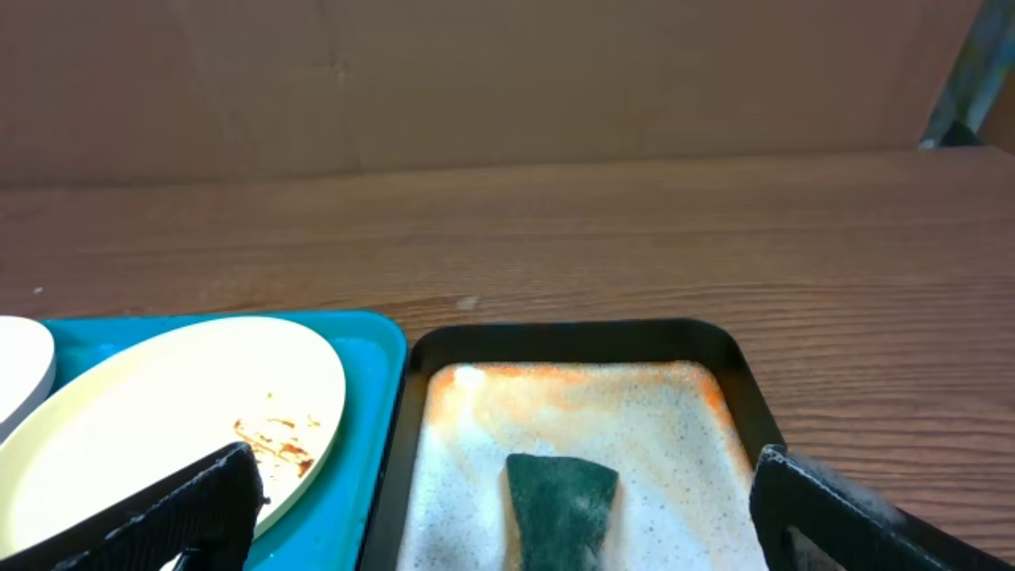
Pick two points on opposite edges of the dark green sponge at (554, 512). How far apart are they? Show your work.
Real size ≈ 4.2 cm
Edge pixels: (514, 512), (609, 512)
Size in the image = 609 - 514 = 95 px
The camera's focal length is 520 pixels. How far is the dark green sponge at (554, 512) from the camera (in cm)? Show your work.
Depth = focal length × real size / size in the image = 520 × 4.2 / 95 = 23.0 cm
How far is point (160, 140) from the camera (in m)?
0.606
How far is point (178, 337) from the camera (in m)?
0.353
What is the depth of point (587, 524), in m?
0.223
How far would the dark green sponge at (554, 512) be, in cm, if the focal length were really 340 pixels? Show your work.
Depth = focal length × real size / size in the image = 340 × 4.2 / 95 = 15.0 cm
